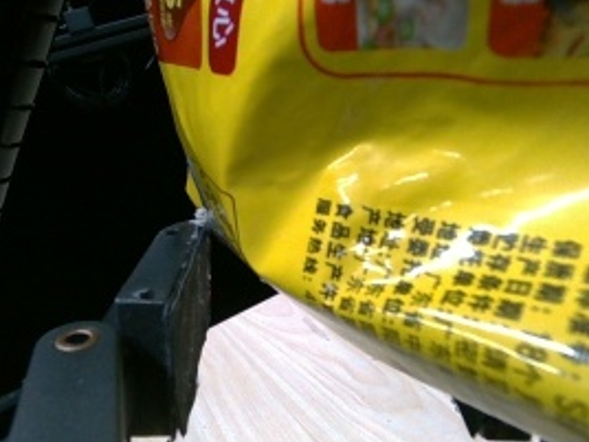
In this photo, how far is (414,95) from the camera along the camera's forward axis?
6.8 centimetres

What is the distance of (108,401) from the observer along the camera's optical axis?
64 mm

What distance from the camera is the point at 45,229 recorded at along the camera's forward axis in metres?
0.781

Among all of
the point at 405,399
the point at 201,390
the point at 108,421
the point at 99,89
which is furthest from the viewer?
the point at 99,89

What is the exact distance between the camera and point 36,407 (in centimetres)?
6.2

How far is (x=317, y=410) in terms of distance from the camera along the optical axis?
1.014ft

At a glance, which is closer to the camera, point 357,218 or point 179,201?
point 357,218

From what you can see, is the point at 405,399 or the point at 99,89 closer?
the point at 405,399

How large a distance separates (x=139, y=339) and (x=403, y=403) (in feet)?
0.820

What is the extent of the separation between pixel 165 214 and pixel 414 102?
2.878ft

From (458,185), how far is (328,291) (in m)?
0.024

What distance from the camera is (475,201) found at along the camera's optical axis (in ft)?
0.211

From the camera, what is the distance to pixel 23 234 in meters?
0.762

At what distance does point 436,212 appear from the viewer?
6.7 centimetres

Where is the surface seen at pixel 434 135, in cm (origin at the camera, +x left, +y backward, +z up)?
(-1.9, -6.8, 1.2)

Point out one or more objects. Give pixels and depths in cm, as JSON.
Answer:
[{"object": "bag", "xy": [482, 207], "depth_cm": 6.4}]

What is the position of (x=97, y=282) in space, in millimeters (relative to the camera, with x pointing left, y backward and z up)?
(360, -852, -113)
